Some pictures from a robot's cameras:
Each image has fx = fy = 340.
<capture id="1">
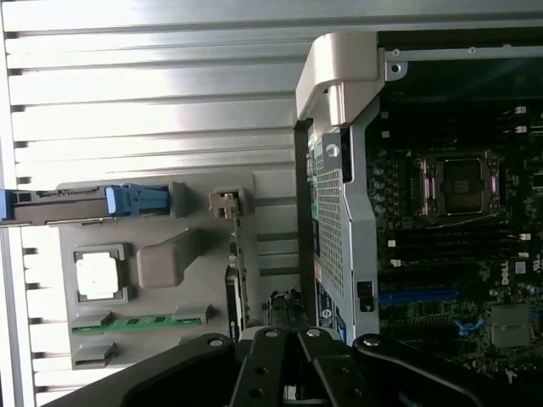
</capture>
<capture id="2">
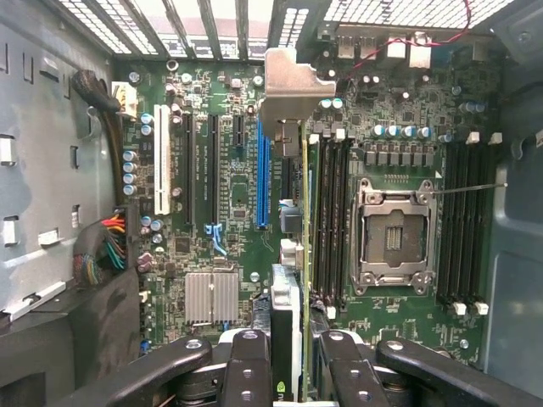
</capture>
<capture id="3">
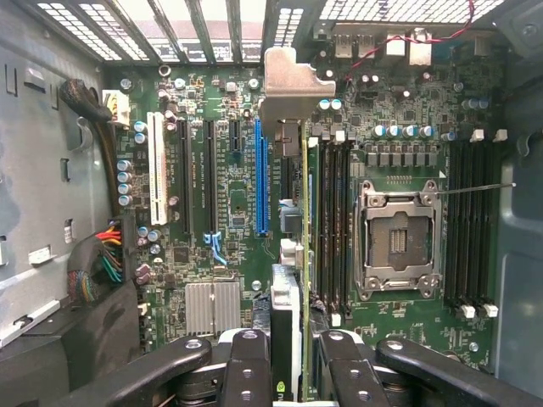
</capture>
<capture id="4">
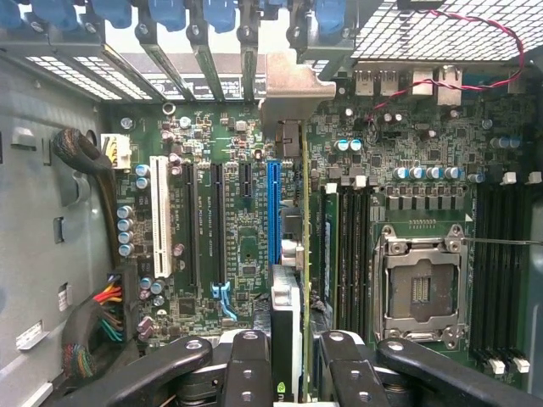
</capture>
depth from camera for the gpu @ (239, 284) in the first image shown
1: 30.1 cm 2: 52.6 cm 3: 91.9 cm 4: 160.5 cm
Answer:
1
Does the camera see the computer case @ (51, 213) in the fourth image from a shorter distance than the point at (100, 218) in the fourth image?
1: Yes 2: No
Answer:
1
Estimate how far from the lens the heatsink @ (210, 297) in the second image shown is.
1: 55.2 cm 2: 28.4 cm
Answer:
2
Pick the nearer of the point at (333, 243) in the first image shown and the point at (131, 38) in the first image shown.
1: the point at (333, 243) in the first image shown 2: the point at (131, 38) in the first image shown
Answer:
1
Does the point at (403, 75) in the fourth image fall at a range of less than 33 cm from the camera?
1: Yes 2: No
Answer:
1
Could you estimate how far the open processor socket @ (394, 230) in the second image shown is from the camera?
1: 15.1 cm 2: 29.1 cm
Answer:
2
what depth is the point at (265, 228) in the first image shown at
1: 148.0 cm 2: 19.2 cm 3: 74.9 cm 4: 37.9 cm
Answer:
4
